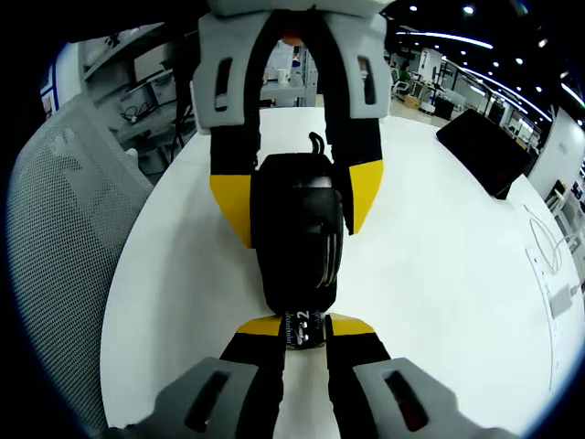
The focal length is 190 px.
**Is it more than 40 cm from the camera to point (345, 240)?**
no

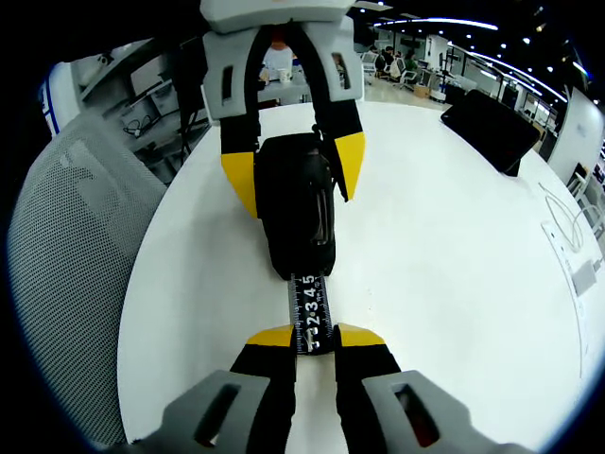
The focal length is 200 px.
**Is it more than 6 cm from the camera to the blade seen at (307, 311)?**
yes

